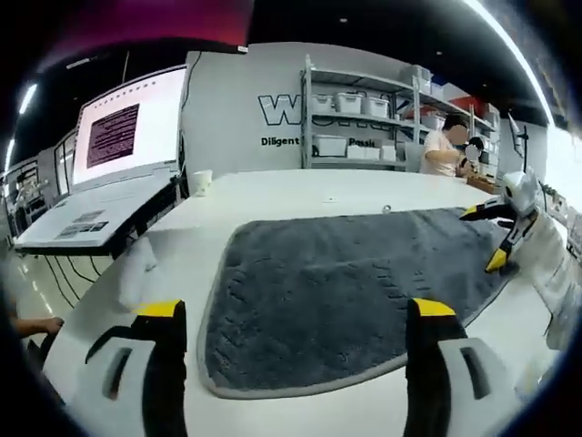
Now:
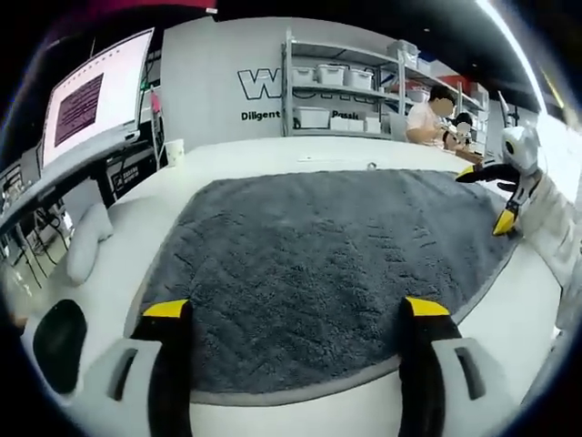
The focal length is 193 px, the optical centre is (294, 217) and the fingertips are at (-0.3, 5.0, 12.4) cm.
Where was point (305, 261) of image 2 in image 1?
[332, 298]
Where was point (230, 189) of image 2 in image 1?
[267, 233]
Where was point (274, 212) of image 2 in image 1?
[307, 257]
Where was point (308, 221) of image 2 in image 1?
[334, 265]
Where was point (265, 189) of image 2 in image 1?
[297, 235]
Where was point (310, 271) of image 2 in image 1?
[335, 305]
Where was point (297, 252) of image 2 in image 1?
[326, 291]
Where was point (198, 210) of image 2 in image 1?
[243, 253]
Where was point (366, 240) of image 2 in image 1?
[377, 281]
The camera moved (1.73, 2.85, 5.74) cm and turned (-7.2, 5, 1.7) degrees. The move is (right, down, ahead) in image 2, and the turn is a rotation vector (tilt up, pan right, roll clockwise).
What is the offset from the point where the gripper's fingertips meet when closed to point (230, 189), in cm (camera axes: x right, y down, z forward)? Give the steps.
Same point in image 1: (267, 233)
Lens distortion: small
Corrected for the turn = (267, 233) rotated by (7.2, -5, -1.7) degrees = (250, 210)
Disparity in y = 210 - 189 = 21 px
Pixels from centre = 210 - 217 = -7 px
Depth = (focal length * move down - pixels from centre * move ahead) / disparity = (193 * 2.85 - (-7) * 5.74) / 21 = (550.05 - (-40.18)) / 21 = 590.23 / 21 = 28.1 cm
Right of the camera ≈ -9.7 cm
Down from the camera ≈ -4.2 cm
Offset = (right, down, depth) - fingertips = (-9.7, -4.2, 28.1) - (-0.3, 5.0, 12.4) = (-9.4, -9.2, 15.7) cm
Would closing now pinch that exact spot? no
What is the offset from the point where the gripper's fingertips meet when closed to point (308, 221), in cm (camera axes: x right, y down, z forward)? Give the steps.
Same point in image 1: (334, 265)
Lens distortion: too large to triangulate
Estimated depth ≈ 20.4 cm
Right of the camera = (x - centre x) * depth / focal length = (308 - 294) * 20.4 / 193 = 1.5 cm
Down from the camera = (y - centre y) * depth / focal length = (221 - 217) * 20.4 / 193 = 0.4 cm
Offset = (right, down, depth) - fingertips = (1.5, 0.4, 20.4) - (-0.3, 5.0, 12.4) = (1.8, -4.6, 8.0) cm
Would closing now pinch that exact spot? no
